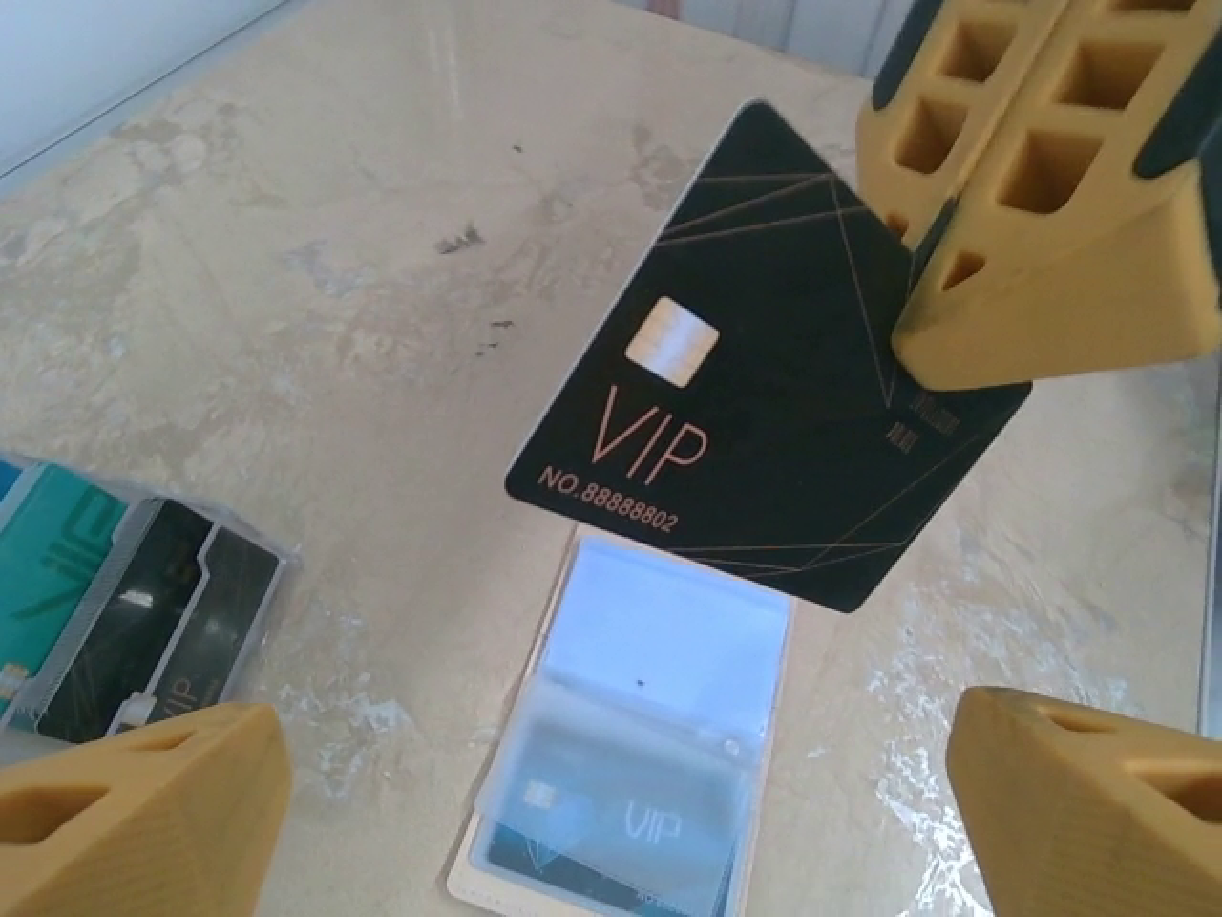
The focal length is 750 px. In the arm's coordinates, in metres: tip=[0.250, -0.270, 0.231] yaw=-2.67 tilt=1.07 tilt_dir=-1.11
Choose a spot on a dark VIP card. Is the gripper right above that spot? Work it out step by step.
Dark VIP card: at (631, 824)
Going straight down, the gripper lands at: (589, 886)
Gap right in the picture ≈ 0.015 m
Gap up in the picture ≈ 0.020 m
Picture right, in the arm's axes = (cos(yaw), sin(yaw)) = (cos(-2.67), sin(-2.67)) = (-0.891, -0.454)
Picture up, in the arm's axes = (-sin(yaw), cos(yaw)) = (0.454, -0.891)
Move = gap right × picture right + gap up × picture up = 0.015 × (-0.891, -0.454) + 0.020 × (0.454, -0.891) = (-0.004, -0.025) m
Target = tip + move = (0.250, -0.270) + (-0.004, -0.025) = (0.246, -0.295) m
Length of the move = √((-0.004)² + (-0.025)²) = 0.025 m
Lined up (within 0.02 m)? 0.025 ≥ 0.02, so no
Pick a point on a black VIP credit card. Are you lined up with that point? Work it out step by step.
Black VIP credit card: at (745, 438)
Going straight down, the gripper lands at: (589, 886)
Gap right in the picture ≈ 0.018 m
Gap up in the picture ≈ 0.036 m
Picture right, in the arm's axes = (cos(yaw), sin(yaw)) = (cos(-2.67), sin(-2.67)) = (-0.891, -0.454)
Picture up, in the arm's axes = (-sin(yaw), cos(yaw)) = (0.454, -0.891)
Move = gap right × picture right + gap up × picture up = 0.018 × (-0.891, -0.454) + 0.036 × (0.454, -0.891) = (0.000, -0.040) m
Target = tip + move = (0.250, -0.270) + (0.000, -0.040) = (0.250, -0.310) m
Length of the move = √(0.000² + (-0.040)²) = 0.040 m
Lined up (within 0.02 m)? 0.040 ≥ 0.02, so no
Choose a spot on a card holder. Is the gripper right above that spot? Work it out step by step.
Card holder: at (661, 660)
Going straight down, the gripper lands at: (589, 886)
Gap right in the picture ≈ 0.028 m
Gap up in the picture ≈ 0.084 m
Picture right, in the arm's axes = (cos(yaw), sin(yaw)) = (cos(-2.67), sin(-2.67)) = (-0.891, -0.454)
Picture up, in the arm's axes = (-sin(yaw), cos(yaw)) = (0.454, -0.891)
Move = gap right × picture right + gap up × picture up = 0.028 × (-0.891, -0.454) + 0.084 × (0.454, -0.891) = (0.013, -0.088) m
Target = tip + move = (0.250, -0.270) + (0.013, -0.088) = (0.263, -0.358) m
Length of the move = √(0.013² + (-0.088)²) = 0.089 m
Lined up (within 0.02 m)? 0.089 ≥ 0.02, so no
